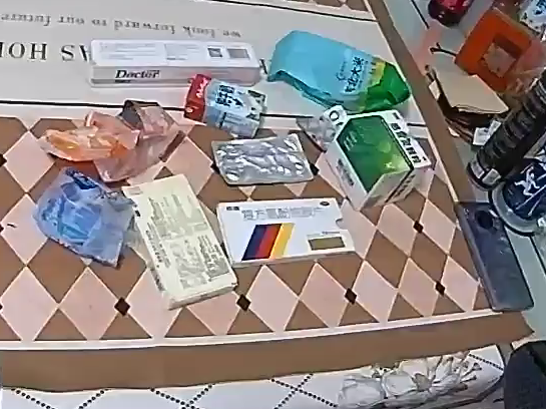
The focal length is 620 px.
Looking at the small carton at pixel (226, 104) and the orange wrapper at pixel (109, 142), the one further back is the small carton.
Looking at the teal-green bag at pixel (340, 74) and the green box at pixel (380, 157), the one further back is the teal-green bag.
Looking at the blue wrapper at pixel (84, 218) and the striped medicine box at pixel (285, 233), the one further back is the striped medicine box.
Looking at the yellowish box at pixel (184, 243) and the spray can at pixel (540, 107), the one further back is the spray can.
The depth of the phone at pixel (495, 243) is 74.4 centimeters.
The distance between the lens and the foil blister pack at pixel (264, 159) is 71.0 centimeters.
